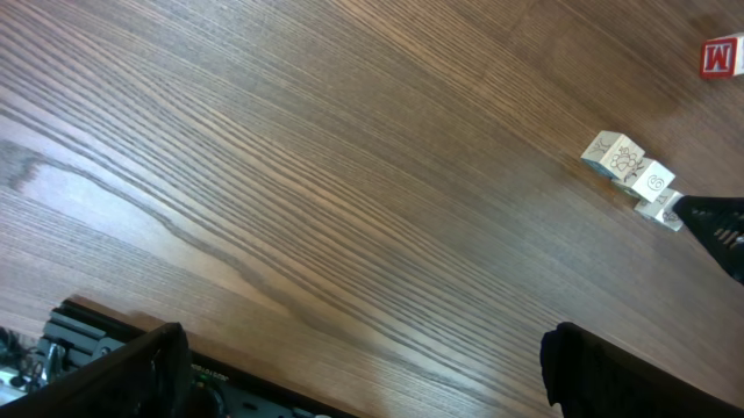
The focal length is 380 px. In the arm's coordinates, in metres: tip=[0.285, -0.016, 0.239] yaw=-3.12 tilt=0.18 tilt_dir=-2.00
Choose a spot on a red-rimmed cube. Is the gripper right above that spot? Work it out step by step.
Red-rimmed cube: at (722, 63)
Going straight down, the gripper lands at: (349, 164)
Offset right in the picture ≈ 0.313 m
Offset up in the picture ≈ 0.090 m
Picture right, in the arm's axes = (cos(yaw), sin(yaw)) = (cos(-3.12), sin(-3.12)) = (-1.000, -0.022)
Picture up, in the arm's axes = (-sin(yaw), cos(yaw)) = (0.022, -1.000)
Move = offset right × picture right + offset up × picture up = 0.313 × (-1.000, -0.022) + 0.090 × (0.022, -1.000) = (-0.311, -0.097) m
Target = tip + move = (0.285, -0.016) + (-0.311, -0.097) = (-0.026, -0.113) m
Length of the move = √((-0.311)² + (-0.097)²) = 0.326 m
Lined up (within 0.02 m)? 0.326 ≥ 0.02, so no
